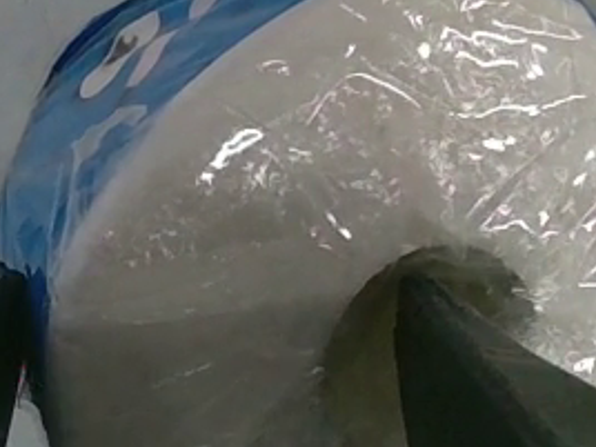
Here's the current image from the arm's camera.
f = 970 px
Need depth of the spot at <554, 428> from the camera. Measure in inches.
approx. 3.4 inches
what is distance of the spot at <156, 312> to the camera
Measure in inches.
approx. 4.9 inches
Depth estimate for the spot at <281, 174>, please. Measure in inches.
approx. 4.9 inches
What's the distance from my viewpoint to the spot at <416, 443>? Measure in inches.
approx. 5.3 inches
